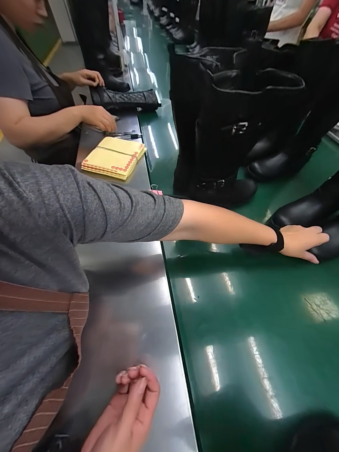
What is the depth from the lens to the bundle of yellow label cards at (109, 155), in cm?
58.1
